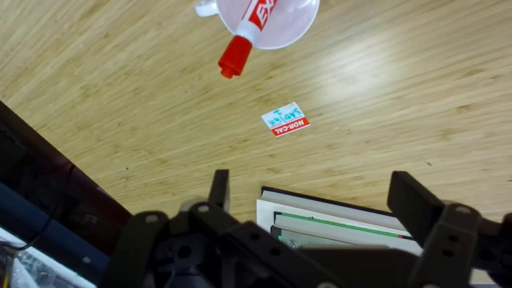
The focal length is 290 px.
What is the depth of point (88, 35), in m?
0.356
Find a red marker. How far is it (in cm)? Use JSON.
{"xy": [251, 25], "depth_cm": 20.3}
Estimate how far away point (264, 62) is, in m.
0.321
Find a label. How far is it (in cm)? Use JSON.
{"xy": [285, 120], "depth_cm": 37.0}
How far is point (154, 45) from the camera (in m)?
0.342
